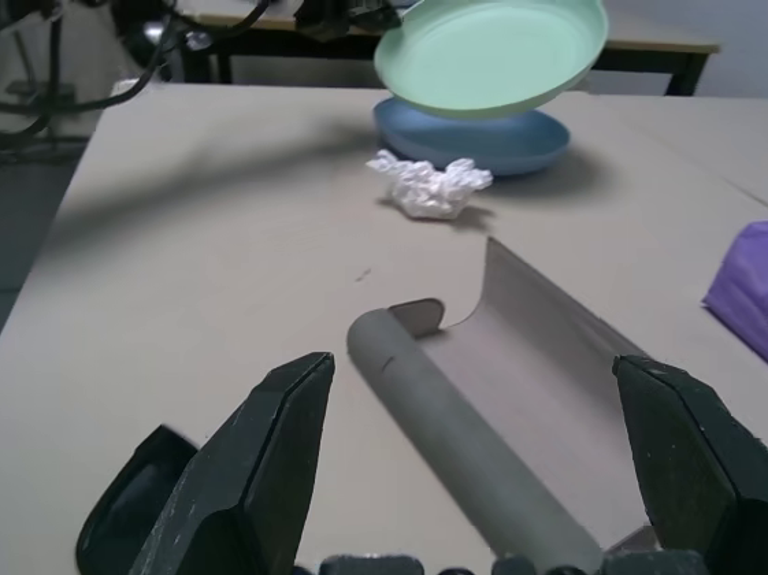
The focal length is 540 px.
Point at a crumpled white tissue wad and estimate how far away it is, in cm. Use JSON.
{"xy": [427, 182], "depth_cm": 39.6}
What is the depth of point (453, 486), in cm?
21.7
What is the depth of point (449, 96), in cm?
45.2
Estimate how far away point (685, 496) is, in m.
0.091
